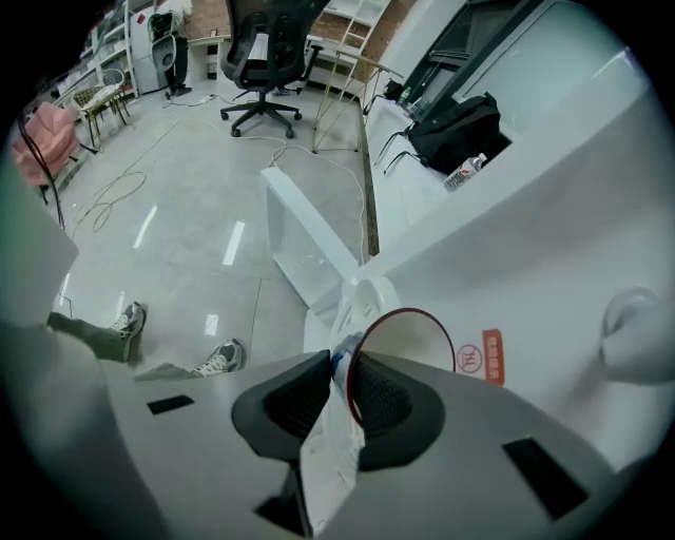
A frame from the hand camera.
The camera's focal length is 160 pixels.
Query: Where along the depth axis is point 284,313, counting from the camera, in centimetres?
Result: Somewhere near 55.4 centimetres.
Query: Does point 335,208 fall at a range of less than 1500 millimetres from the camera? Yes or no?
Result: yes
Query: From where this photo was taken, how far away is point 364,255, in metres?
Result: I'd say 0.833 metres.
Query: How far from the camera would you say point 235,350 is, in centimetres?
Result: 41.0 centimetres or so.
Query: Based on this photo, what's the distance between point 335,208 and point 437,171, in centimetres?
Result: They're about 61.0 centimetres apart.
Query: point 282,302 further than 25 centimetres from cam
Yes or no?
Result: yes
